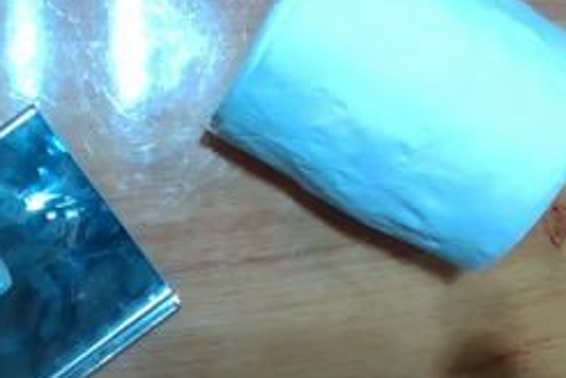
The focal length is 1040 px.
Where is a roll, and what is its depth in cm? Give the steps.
Position in the image: (415, 88)
Opposite edges: (274, 7), (565, 184)
Size in pixels = sqrt((565 - 274)**2 + (184 - 7)**2) = 341 px
Real size ~ 11.1 cm
Depth = focal length * real size / size in pixels = 1040 * 11.1 / 341 = 33.9 cm
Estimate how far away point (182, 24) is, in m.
0.424
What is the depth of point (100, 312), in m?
0.424
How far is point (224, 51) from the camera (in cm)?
42.4
